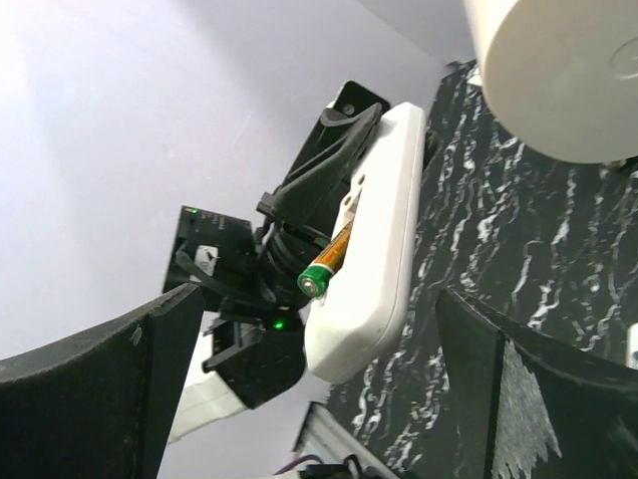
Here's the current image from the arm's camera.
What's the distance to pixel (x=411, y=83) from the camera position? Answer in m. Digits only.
0.885
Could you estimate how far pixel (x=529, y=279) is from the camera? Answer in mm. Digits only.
507
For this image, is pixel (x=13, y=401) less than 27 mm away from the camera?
nope
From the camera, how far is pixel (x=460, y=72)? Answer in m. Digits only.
0.839
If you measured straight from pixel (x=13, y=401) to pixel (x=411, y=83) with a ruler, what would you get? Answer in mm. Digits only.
919
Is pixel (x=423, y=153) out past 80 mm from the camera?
yep
